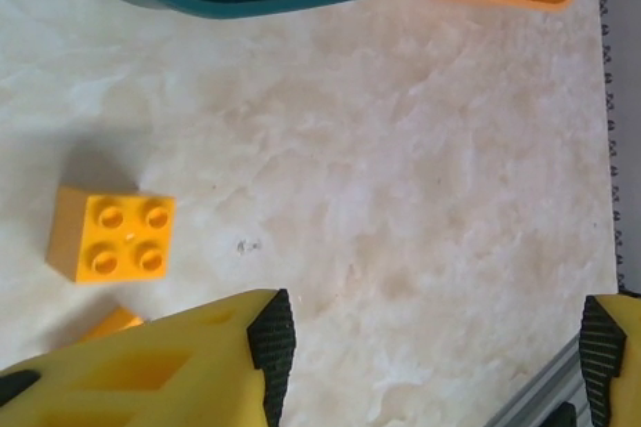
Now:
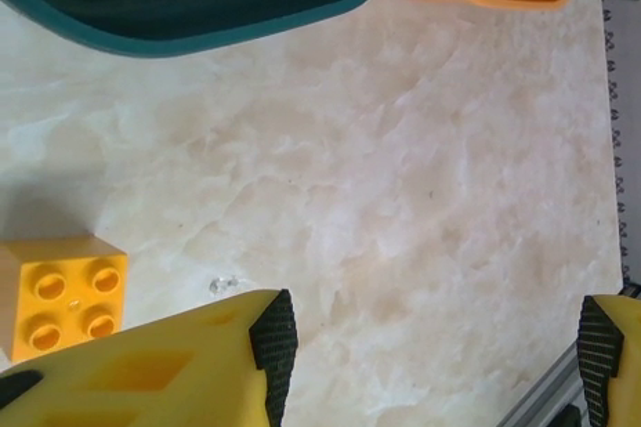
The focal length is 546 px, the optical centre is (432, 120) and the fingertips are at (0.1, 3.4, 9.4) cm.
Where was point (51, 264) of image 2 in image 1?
[112, 198]
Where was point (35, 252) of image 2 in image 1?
[95, 191]
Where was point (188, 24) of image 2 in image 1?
[231, 2]
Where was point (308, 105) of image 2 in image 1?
[331, 87]
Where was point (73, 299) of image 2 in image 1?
[129, 232]
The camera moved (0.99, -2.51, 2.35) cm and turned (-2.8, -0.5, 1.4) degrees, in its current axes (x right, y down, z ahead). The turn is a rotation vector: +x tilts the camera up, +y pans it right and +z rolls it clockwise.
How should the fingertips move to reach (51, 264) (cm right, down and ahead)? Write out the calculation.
Match in image 1: (112, 198)
Lens distortion: small
Corrected for the turn = (112, 198) rotated by (2.8, 0.5, -1.4) degrees = (122, 178)
Parallax in y = 178 - 264 = -86 px
Pixels from centre = 178 - 120 = 58 px
Depth = (focal length * move down - pixels from centre * move ahead) / parallax = (546 * (-2.51) - 58 * 2.35) / (-86) = (-1370.46 - 136.3) / (-86) = -1506.76 / (-86) = 17.5 cm
Right of the camera ~ -12.4 cm
Down from the camera ~ 4.7 cm
From the fingertips = (right, down, depth) - fingertips = (-12.4, 4.7, 17.5) - (0.1, 3.4, 9.4) = (-12.5, 1.3, 8.1) cm
Would the fingertips close on that exact spot? no
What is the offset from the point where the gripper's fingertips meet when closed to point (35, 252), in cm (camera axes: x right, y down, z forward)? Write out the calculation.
Match in image 1: (95, 191)
Lens distortion: small
Corrected for the turn = (95, 191) rotated by (2.8, 0.5, -1.4) degrees = (105, 172)
Parallax in y = 172 - 252 = -80 px
Pixels from centre = 172 - 120 = 52 px
Depth = (focal length * move down - pixels from centre * move ahead) / parallax = (546 * (-2.51) - 52 * 2.35) / (-80) = (-1370.46 - 122.2) / (-80) = -1492.66 / (-80) = 18.7 cm
Right of the camera ~ -13.9 cm
Down from the camera ~ 4.6 cm
From the fingertips = (right, down, depth) - fingertips = (-13.9, 4.6, 18.7) - (0.1, 3.4, 9.4) = (-14.0, 1.2, 9.3) cm
Would the fingertips close on that exact spot? no
